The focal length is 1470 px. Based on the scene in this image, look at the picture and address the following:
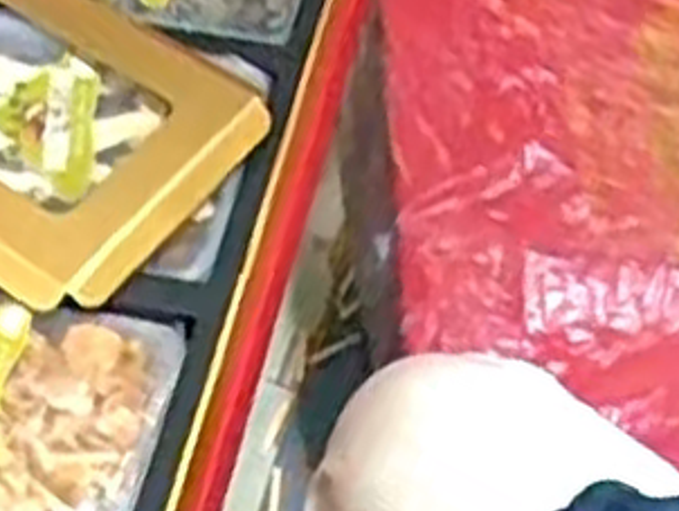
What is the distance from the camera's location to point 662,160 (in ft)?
3.061

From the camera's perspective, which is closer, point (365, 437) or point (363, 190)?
point (365, 437)

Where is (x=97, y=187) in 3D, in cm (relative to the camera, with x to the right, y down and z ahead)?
(-11.0, -3.1, 66.9)

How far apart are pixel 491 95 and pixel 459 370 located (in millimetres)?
400

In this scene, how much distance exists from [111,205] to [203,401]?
0.121 m

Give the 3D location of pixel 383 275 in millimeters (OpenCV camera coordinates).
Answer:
(26, 12, 876)

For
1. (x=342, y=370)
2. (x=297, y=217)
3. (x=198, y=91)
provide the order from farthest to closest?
(x=342, y=370) → (x=198, y=91) → (x=297, y=217)

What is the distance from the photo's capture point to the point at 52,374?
2.002ft

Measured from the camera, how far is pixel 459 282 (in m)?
0.855

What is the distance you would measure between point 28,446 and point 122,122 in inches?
6.76

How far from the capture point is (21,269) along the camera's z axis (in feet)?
2.052

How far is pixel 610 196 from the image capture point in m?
0.898

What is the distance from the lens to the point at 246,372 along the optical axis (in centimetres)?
58.5

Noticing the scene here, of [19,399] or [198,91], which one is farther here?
[198,91]

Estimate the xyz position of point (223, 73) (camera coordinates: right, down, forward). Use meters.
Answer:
(-0.054, -0.085, 0.694)

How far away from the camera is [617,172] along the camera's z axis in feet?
2.993

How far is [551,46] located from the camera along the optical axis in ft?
3.224

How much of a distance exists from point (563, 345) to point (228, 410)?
306 mm

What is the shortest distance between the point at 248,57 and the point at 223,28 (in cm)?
3.0

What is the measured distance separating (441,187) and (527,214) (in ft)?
0.182

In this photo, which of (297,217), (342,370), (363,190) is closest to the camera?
(297,217)

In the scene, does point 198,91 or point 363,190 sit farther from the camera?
point 363,190

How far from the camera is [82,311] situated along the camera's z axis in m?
0.628
